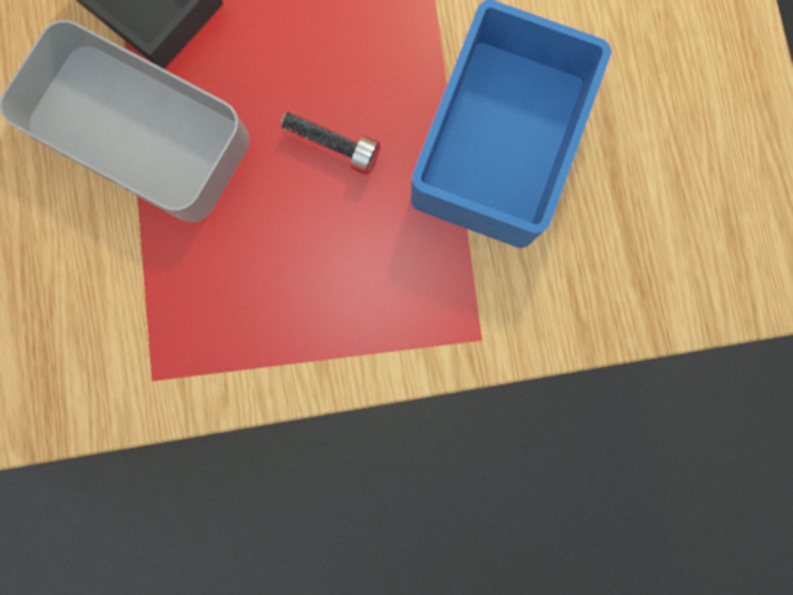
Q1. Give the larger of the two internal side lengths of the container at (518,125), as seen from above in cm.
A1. around 15.4 cm

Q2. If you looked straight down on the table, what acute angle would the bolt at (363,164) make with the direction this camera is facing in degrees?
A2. around 65°

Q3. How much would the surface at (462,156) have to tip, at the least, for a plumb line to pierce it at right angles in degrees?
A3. around 0°

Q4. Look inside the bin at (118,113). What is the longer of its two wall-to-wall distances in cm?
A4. around 18.1 cm

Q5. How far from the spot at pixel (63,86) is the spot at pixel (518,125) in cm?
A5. around 40.3 cm

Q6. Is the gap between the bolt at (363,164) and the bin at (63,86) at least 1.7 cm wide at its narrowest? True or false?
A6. true

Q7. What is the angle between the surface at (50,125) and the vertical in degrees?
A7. around 90°

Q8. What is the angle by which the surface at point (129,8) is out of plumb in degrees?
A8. around 90°

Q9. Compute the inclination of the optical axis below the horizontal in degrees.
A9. around 84°

